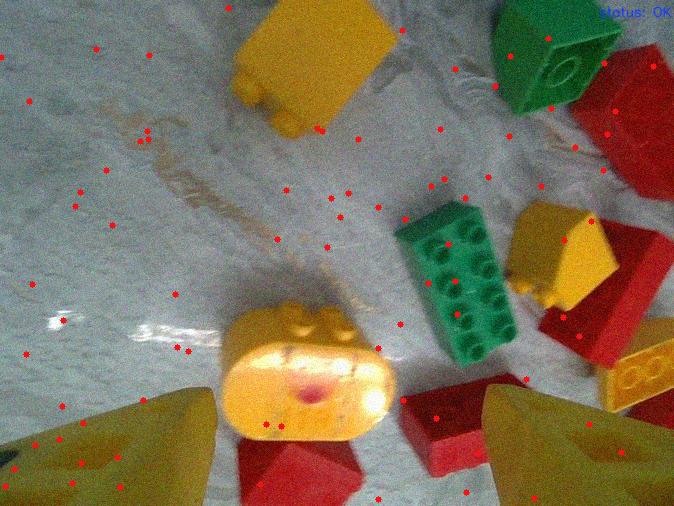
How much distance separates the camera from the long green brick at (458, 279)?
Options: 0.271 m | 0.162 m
0.162 m
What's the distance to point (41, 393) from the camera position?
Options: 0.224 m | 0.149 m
0.149 m
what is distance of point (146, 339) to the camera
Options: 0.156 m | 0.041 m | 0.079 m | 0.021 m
0.156 m
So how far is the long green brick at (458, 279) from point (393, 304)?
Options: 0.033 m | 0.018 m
0.033 m
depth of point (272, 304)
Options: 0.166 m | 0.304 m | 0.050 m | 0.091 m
0.166 m
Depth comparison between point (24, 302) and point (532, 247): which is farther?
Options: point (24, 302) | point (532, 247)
point (532, 247)
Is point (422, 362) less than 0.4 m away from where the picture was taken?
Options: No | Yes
Yes
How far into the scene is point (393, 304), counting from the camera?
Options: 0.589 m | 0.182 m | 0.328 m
0.182 m
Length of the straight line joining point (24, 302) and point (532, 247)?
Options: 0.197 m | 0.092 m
0.197 m
